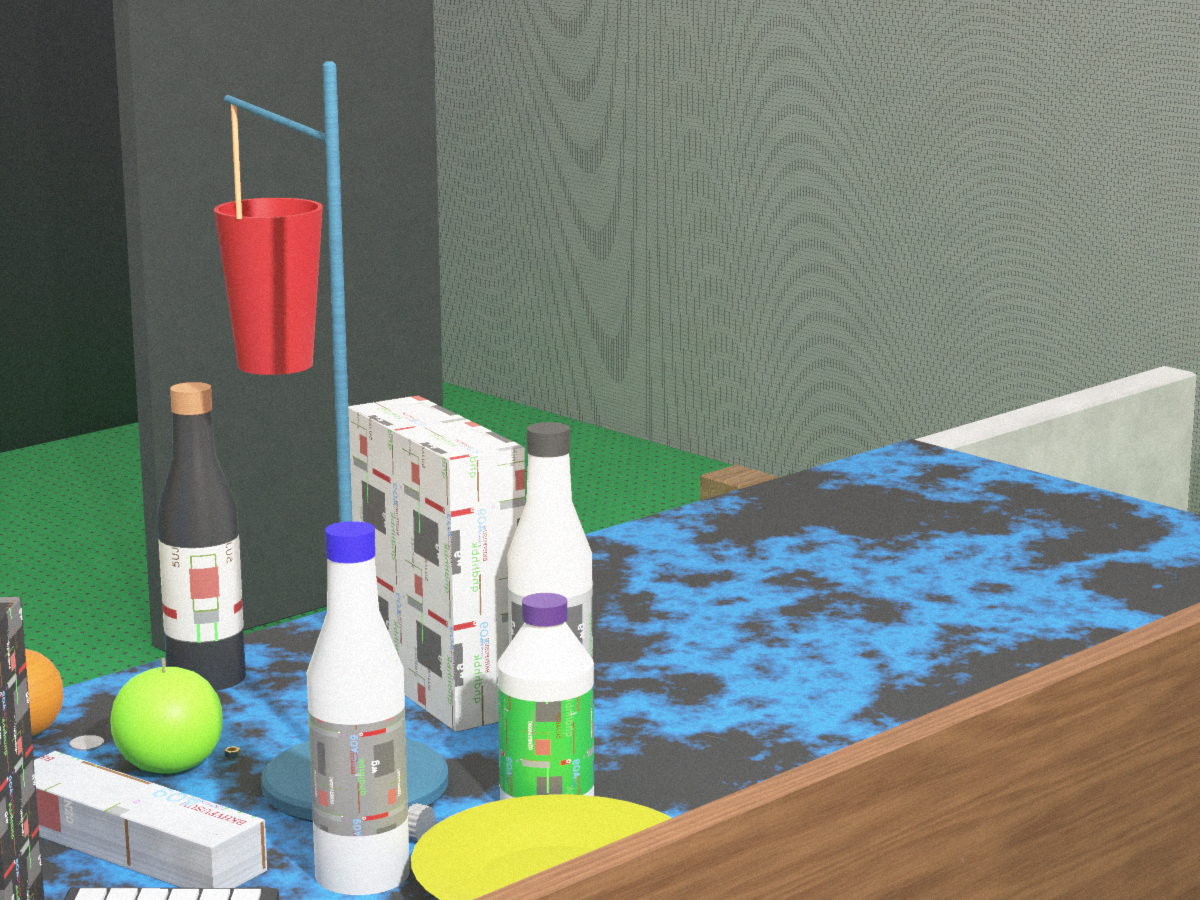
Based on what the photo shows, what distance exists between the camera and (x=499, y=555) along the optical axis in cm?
174.8

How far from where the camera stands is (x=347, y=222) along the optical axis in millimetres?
4290

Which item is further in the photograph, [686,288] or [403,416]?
[686,288]

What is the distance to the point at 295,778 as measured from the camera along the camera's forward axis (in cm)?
165.6

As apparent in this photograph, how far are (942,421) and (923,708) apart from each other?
3.060 m

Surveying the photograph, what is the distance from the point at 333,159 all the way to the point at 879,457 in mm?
1007

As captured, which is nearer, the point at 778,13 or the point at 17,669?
the point at 17,669

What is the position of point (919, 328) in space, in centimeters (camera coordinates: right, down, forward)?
(63.3, -24.1, 481.9)

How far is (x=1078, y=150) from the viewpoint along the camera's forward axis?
175.36 inches

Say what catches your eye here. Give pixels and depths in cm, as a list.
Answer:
- box (146, 825): 153.5 cm

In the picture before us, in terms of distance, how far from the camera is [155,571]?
4.188 metres

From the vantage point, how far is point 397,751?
4.949 ft

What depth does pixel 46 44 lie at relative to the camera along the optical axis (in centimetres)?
527.7

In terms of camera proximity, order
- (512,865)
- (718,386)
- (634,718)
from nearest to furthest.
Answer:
1. (512,865)
2. (634,718)
3. (718,386)

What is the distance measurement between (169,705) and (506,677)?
9.55 inches

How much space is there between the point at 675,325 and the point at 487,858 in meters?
3.822

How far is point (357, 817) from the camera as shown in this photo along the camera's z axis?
4.937ft

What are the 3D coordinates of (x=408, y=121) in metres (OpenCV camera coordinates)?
(-0.342, -0.586, 4.336)
